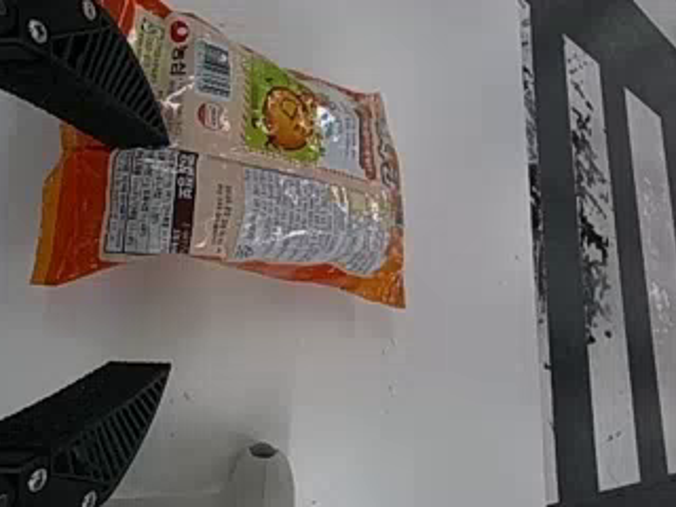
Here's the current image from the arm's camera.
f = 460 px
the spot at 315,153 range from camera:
0.276 m
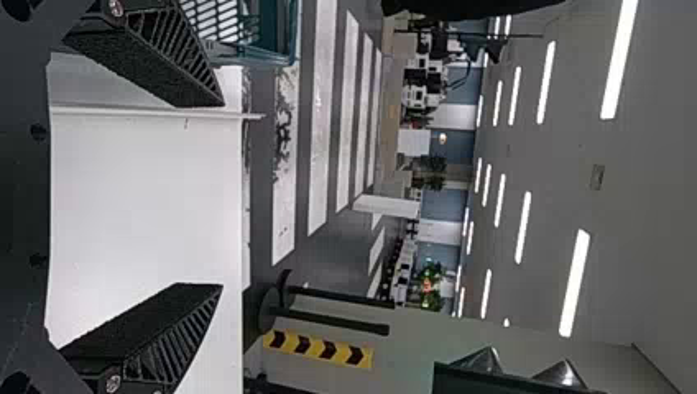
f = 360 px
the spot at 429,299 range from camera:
10.381 m
